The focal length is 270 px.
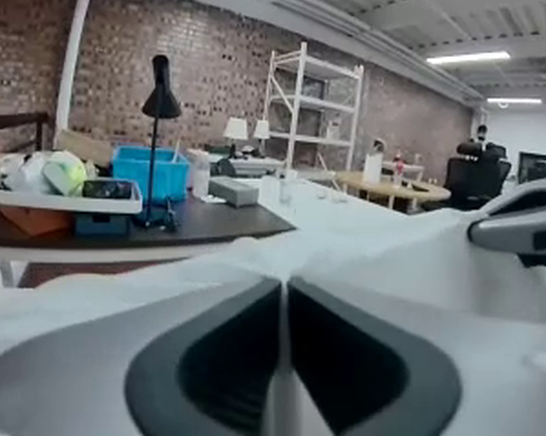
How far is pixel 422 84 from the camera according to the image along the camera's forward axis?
4543 mm

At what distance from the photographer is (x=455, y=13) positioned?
2201 mm

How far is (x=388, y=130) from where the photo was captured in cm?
433.9

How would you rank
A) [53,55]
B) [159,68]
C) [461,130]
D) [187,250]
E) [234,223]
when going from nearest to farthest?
[159,68], [187,250], [234,223], [53,55], [461,130]

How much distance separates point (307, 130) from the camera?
3522mm

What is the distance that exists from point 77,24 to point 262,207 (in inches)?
95.29

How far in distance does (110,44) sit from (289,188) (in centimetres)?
237.9

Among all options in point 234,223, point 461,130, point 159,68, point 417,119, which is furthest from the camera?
point 461,130

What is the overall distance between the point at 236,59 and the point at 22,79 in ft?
7.283

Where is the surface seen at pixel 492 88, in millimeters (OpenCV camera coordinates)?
(4765, -2493, 4535)

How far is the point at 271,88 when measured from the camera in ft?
9.831

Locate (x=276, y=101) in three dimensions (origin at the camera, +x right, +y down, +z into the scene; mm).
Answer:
(44, -1384, 3081)

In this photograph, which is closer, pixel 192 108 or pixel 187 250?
pixel 187 250

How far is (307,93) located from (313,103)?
0.651 meters

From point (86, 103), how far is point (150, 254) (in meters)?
2.319

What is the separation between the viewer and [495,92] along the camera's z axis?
14.790 feet

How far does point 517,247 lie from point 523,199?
6.4 cm

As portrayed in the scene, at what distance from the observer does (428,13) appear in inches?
95.71

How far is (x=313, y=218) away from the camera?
107.6 centimetres

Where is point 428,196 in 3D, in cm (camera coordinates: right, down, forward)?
(113.0, -11.7, 187.9)

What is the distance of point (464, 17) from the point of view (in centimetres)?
258.0

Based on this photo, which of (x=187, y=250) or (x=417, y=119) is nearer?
(x=187, y=250)

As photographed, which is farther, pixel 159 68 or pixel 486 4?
pixel 486 4
